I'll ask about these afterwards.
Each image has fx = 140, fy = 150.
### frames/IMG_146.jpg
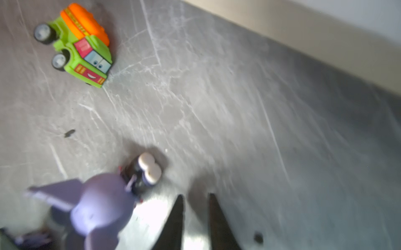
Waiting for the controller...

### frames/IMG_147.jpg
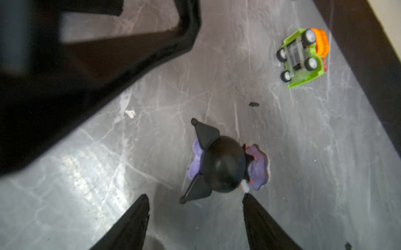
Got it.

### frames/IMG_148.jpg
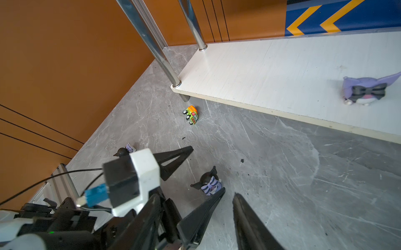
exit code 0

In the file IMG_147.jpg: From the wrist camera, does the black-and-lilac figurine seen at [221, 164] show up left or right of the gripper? right
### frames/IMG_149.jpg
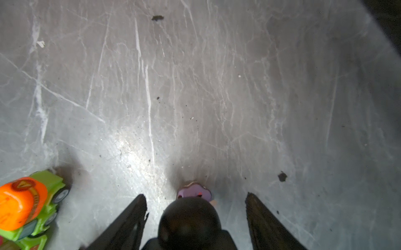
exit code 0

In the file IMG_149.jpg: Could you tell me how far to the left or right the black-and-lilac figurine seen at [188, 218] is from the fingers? left by 0.3cm
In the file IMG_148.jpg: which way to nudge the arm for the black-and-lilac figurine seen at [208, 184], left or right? right
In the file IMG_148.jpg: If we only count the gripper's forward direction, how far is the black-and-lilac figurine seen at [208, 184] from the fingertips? about 10.9cm
